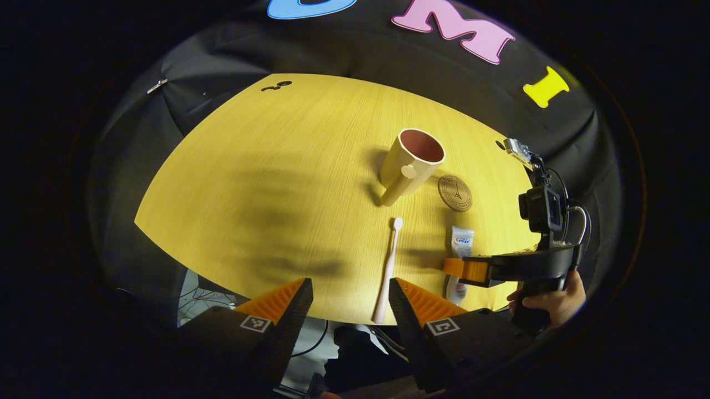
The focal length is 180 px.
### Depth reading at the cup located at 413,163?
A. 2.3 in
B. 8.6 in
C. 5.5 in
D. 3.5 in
B

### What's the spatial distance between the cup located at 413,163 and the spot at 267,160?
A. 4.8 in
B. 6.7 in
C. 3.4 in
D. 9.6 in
D

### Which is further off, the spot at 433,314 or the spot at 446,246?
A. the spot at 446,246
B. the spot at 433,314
A

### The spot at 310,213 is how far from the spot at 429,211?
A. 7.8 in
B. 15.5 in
A

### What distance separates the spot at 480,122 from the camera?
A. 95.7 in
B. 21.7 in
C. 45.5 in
B

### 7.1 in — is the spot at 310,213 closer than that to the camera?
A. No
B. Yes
A

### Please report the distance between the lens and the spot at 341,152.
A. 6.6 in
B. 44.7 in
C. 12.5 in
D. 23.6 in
C

